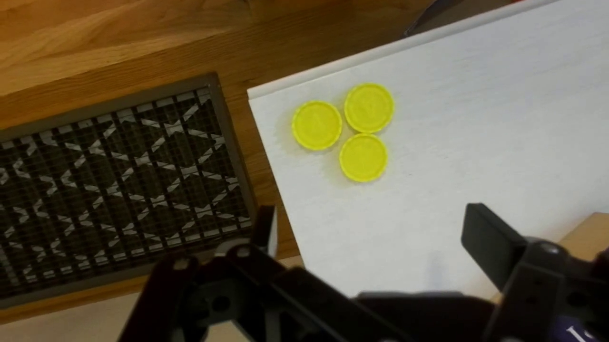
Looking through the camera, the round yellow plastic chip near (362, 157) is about 23 centimetres away.
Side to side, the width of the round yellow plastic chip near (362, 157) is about 3 centimetres.
